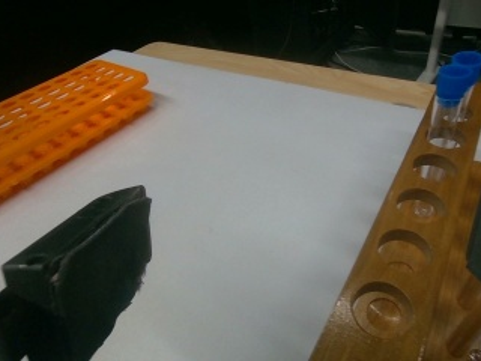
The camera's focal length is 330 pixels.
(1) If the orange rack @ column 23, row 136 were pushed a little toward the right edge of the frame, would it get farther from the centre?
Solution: No.
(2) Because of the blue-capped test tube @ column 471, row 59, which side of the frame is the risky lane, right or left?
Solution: Right.
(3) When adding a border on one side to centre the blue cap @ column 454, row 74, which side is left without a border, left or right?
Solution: Left.
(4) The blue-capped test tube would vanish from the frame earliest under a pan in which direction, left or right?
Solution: Left.
